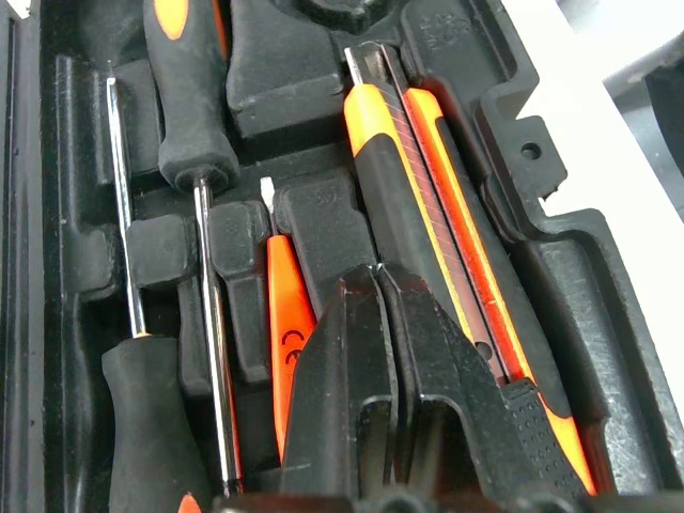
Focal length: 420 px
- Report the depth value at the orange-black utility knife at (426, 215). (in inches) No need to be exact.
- 4 inches
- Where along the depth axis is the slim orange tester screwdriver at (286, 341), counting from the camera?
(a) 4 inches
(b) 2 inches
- a
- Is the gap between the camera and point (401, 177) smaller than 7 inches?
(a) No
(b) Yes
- b
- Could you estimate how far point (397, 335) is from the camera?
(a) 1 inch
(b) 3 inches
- b
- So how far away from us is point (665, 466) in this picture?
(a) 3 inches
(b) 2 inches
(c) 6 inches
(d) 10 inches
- a
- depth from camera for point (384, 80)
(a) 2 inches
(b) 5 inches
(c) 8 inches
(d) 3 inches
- b
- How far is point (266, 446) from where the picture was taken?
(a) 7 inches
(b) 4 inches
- b
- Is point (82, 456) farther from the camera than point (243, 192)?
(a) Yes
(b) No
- b
